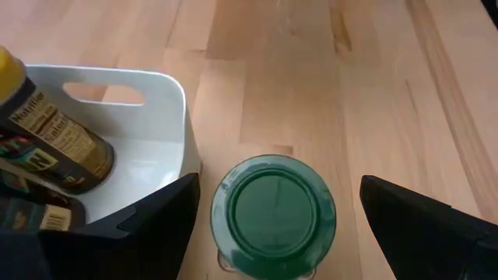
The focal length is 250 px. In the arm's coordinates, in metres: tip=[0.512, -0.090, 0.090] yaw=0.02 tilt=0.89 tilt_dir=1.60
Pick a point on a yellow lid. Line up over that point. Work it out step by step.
Yellow lid: at (9, 78)
Spot straight below the gripper: (268, 230)
Gap right in the image ≈ -0.129 m
Gap up in the image ≈ 0.052 m
Image right, in the arm's axes = (cos(yaw), sin(yaw)) = (cos(0.02), sin(0.02)) = (1.000, 0.020)
Image up, in the arm's axes = (-sin(yaw), cos(yaw)) = (-0.020, 1.000)
Move = gap right × image right + gap up × image up = -0.129 × (1.000, 0.020) + 0.052 × (-0.020, 1.000) = (-0.130, 0.049) m
Target = tip + move = (0.512, -0.090) + (-0.130, 0.049) = (0.382, -0.041) m
Length of the move = √((-0.130)² + 0.049²) = 0.139 m
Lined up to begin with (within 0.02 m)? 0.139 ≥ 0.02, so no
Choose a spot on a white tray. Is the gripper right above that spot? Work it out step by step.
White tray: at (145, 129)
Spot straight below the gripper: (268, 230)
Gap right in the image ≈ -0.098 m
Gap up in the image ≈ 0.074 m
Image right, in the arm's axes = (cos(yaw), sin(yaw)) = (cos(0.02), sin(0.02)) = (1.000, 0.020)
Image up, in the arm's axes = (-sin(yaw), cos(yaw)) = (-0.020, 1.000)
Move = gap right × image right + gap up × image up = -0.098 × (1.000, 0.020) + 0.074 × (-0.020, 1.000) = (-0.099, 0.072) m
Target = tip + move = (0.512, -0.090) + (-0.099, 0.072) = (0.413, -0.018) m
Length of the move = √((-0.099)² + 0.072²) = 0.122 m
Lined up (within 0.02 m)? 0.122 ≥ 0.02, so no
